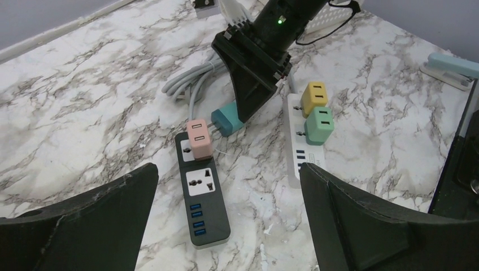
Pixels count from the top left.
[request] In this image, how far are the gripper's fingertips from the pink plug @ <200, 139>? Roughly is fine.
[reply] about 6 inches
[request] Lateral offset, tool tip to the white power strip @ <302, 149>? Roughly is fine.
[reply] 4 inches right
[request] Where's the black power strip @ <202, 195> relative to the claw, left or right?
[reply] left
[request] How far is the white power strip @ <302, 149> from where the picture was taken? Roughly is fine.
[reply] about 14 inches
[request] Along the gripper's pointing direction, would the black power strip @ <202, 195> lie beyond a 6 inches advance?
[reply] no
